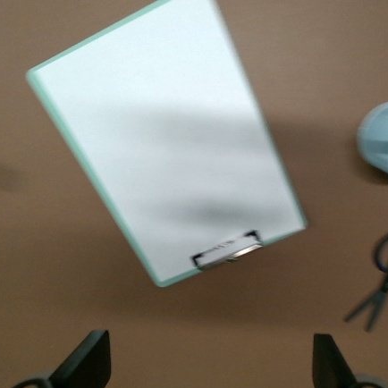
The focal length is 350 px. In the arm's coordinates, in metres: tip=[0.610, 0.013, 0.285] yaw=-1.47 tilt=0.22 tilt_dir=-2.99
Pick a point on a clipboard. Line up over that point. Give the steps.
Clipboard: pixel (164, 133)
Spot straight below the gripper: (223, 188)
Error right in the image: about -0.069 m
Error up in the image: about 0.069 m
Image right, in the arm's axes = (cos(yaw), sin(yaw)) = (cos(-1.47), sin(-1.47)) = (0.101, -0.995)
Image up, in the arm's axes = (-sin(yaw), cos(yaw)) = (0.995, 0.101)
Move = error right * image right + error up * image up = -0.069 * (0.101, -0.995) + 0.069 * (0.995, 0.101) = (0.062, 0.076) m
New position = tip + move = (0.610, 0.013) + (0.062, 0.076) = (0.672, 0.089) m
Length of the move = sqrt(0.062^2 + 0.076^2) = 0.098 m
Lined up before moving (within 0.02 m)? 0.098 >= 0.02, so no
